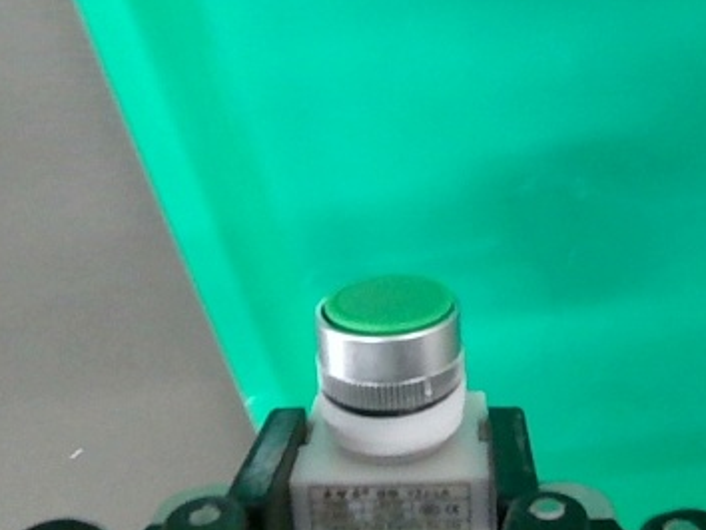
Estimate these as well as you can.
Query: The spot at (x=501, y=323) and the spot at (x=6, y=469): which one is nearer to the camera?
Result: spot at (x=501, y=323)
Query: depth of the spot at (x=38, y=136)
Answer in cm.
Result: 28.0
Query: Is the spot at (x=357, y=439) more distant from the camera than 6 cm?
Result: yes
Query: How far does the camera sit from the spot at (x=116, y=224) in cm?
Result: 29.5
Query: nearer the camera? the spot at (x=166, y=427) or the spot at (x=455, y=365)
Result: spot at (x=455, y=365)
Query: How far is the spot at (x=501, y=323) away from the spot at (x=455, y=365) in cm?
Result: 15.6
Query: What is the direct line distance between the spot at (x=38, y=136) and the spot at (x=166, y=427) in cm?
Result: 13.5
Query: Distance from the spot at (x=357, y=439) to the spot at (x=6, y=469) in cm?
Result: 27.7
